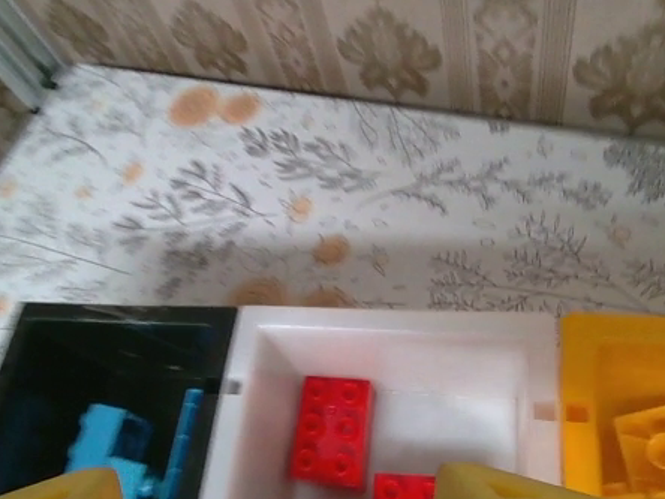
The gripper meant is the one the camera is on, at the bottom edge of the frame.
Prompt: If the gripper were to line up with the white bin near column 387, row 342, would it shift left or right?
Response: Right

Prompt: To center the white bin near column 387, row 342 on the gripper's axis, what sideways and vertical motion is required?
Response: Right 1.8 inches; down 2.0 inches

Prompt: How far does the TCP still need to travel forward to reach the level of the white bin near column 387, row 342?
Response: 4.9 inches

